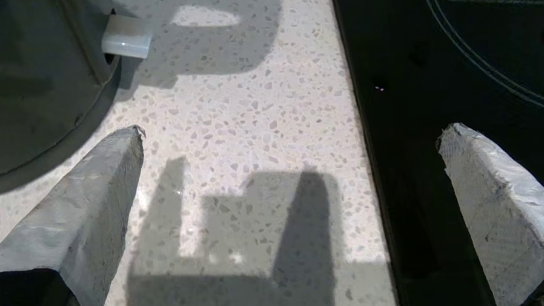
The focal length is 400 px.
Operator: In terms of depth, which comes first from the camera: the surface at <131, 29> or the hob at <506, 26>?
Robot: The surface at <131, 29>
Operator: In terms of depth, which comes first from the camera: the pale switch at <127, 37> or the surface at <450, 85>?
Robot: The pale switch at <127, 37>
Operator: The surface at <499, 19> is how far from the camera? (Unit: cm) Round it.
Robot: 26 centimetres
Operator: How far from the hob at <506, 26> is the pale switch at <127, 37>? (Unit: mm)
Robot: 239 millimetres
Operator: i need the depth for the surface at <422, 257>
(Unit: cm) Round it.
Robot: 18 centimetres
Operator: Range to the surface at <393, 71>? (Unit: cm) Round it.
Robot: 23 centimetres
